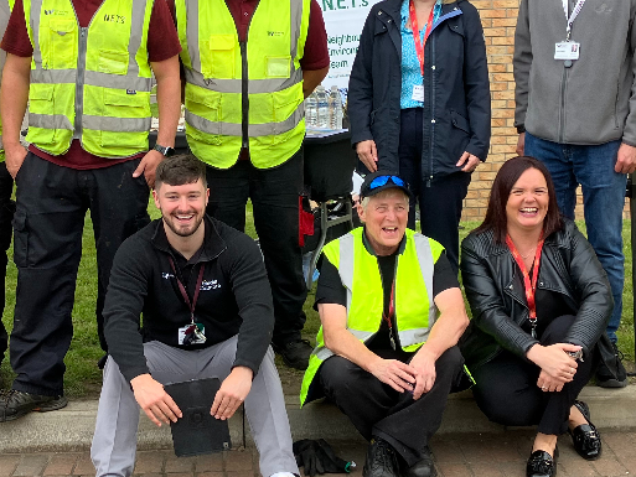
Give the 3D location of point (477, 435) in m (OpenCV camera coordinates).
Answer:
(0.70, 0.86, 4.56)

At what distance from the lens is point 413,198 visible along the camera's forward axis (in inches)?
186

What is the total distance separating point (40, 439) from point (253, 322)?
1196mm

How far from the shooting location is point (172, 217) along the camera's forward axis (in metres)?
3.82

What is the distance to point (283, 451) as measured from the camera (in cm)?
391

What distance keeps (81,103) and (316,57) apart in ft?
3.70

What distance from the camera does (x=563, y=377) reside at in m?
3.99

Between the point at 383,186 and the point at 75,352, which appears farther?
the point at 75,352

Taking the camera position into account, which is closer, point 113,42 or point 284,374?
point 113,42

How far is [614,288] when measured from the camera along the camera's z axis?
463 cm

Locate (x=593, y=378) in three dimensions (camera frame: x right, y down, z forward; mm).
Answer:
(1246, 631, 4737)

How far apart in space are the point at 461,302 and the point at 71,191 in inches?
65.4

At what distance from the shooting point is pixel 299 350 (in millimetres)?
5036

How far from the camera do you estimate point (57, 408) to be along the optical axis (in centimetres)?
445

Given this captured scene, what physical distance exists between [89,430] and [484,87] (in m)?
2.27

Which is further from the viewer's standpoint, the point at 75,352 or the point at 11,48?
the point at 75,352

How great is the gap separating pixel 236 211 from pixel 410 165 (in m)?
0.81

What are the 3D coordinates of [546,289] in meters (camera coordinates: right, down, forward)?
(0.93, 0.20, 4.22)

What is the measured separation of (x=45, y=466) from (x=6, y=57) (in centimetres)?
170

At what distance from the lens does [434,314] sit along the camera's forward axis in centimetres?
412

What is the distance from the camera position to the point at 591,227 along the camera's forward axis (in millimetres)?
4617
